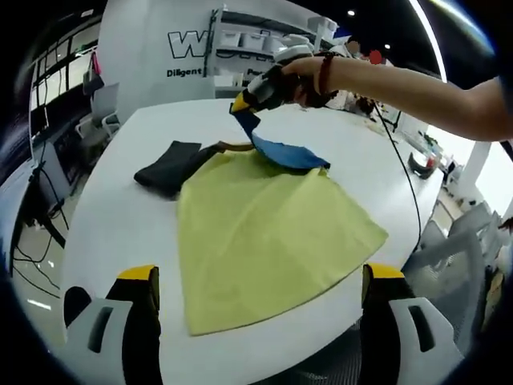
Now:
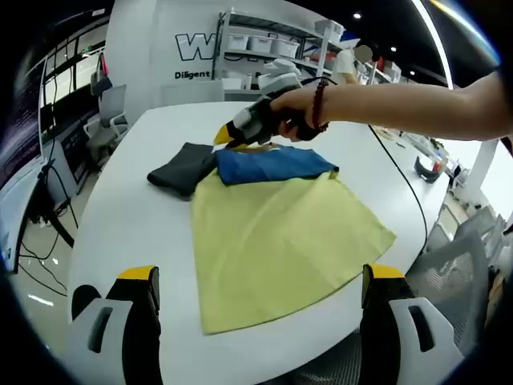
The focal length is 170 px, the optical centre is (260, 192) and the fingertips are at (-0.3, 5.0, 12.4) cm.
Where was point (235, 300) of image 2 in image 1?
[220, 301]
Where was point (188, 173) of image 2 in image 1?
[175, 172]
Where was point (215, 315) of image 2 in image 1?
[201, 316]
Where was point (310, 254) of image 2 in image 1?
[298, 254]
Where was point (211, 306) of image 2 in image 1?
[196, 307]
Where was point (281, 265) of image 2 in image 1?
[268, 264]
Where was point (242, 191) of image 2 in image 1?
[228, 189]
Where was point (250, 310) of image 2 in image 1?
[237, 310]
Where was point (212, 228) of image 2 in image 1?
[197, 227]
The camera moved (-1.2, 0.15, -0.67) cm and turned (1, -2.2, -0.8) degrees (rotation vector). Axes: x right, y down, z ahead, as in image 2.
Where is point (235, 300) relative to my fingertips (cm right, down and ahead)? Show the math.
In image 1: (220, 301)
Lens distortion: too large to triangulate
Depth: about 17.0 cm
Right of the camera: about -3.0 cm
Down from the camera: about 12.7 cm
Offset = (right, down, depth) - fingertips = (-3.0, 12.7, 17.0) - (-0.3, 5.0, 12.4) = (-2.7, 7.7, 4.6) cm
If I closed now, would that point be between the fingertips? no
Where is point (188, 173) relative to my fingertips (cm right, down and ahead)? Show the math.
In image 1: (175, 172)
Lens distortion: small
With the camera's turn undone = (175, 172) rotated by (-1, 2.2, 0.8) degrees = (183, 174)
Parallax in x = 183 - 188 = -5 px, too small to triangulate
Depth: about 30.7 cm
Right of the camera: about -13.8 cm
Down from the camera: about -3.6 cm
Offset = (right, down, depth) - fingertips = (-13.8, -3.6, 30.7) - (-0.3, 5.0, 12.4) = (-13.5, -8.6, 18.3) cm
If I closed now, would that point be between the fingertips? no
